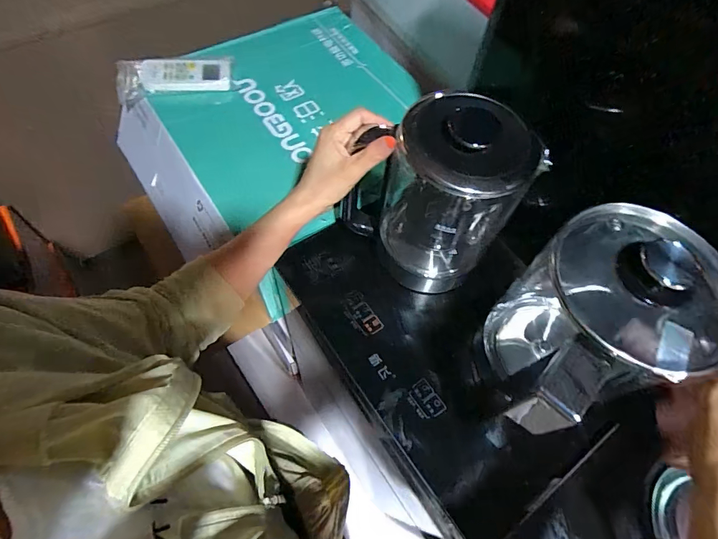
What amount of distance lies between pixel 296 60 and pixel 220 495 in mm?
678

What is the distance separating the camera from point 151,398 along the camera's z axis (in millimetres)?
204

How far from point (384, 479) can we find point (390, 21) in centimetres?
110.6

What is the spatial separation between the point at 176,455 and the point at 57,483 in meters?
0.077

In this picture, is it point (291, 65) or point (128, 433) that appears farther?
point (291, 65)

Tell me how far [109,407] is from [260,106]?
55.1cm

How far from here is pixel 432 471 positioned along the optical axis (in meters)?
1.087

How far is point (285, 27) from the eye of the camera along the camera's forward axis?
71.6cm

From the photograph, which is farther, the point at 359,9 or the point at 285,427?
the point at 359,9

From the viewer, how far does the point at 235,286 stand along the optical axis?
1.399 ft

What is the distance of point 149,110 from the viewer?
62.7cm

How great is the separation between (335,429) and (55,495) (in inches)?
42.66

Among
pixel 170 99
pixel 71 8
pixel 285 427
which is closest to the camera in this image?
pixel 285 427

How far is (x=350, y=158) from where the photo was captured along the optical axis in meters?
0.401

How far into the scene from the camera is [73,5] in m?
1.026

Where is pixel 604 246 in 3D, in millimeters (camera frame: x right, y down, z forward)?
(193, -18, 318)

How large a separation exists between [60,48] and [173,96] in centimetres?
30.6

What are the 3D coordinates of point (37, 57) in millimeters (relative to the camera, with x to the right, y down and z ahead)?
(-570, -377, 720)

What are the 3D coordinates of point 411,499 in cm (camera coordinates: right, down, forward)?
(14.1, 61.6, 108.7)

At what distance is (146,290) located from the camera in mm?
397

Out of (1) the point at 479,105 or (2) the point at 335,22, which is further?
(2) the point at 335,22

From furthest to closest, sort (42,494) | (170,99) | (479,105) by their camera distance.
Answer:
(170,99), (479,105), (42,494)

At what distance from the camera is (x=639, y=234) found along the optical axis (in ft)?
1.030
